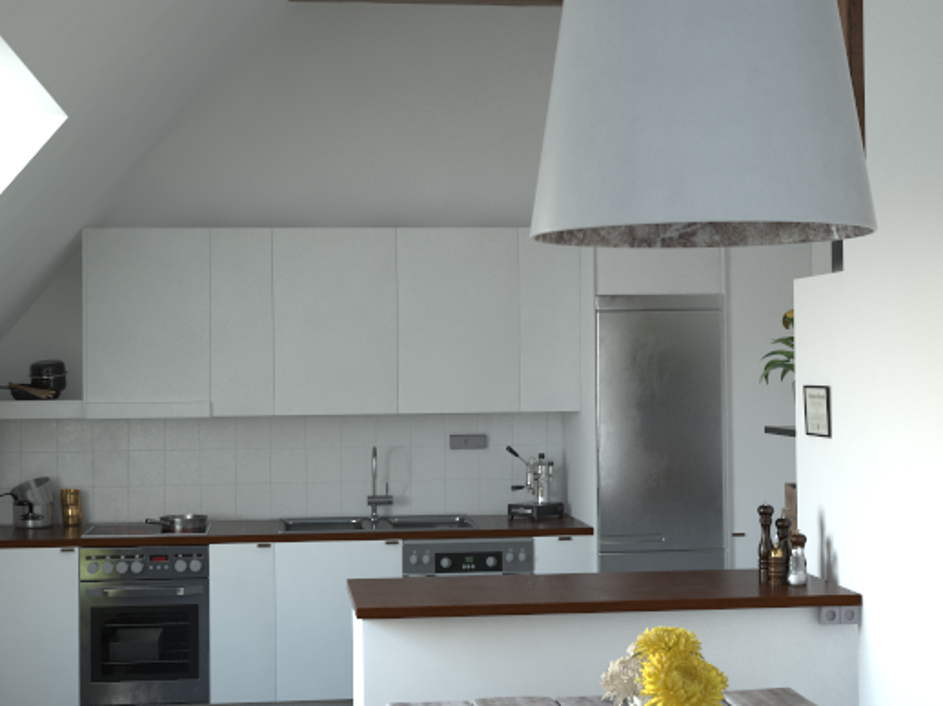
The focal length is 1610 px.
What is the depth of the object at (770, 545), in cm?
571.9
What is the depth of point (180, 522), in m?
7.774
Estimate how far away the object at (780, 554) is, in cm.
563.3
